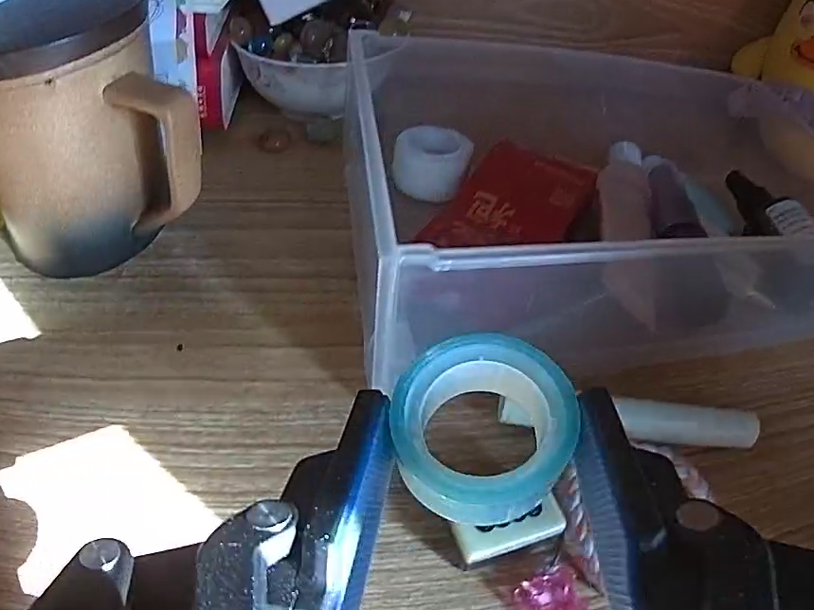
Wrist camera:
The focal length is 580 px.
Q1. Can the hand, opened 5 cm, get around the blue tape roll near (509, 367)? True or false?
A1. true

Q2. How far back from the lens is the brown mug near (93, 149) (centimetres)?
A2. Looks like 18.2 cm.

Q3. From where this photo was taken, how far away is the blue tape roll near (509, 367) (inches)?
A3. Depth: 4.9 in.

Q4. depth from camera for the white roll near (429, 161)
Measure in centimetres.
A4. Roughly 27.7 cm from the viewpoint.

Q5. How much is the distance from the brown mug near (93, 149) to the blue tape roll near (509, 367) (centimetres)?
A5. It's about 17.7 cm.

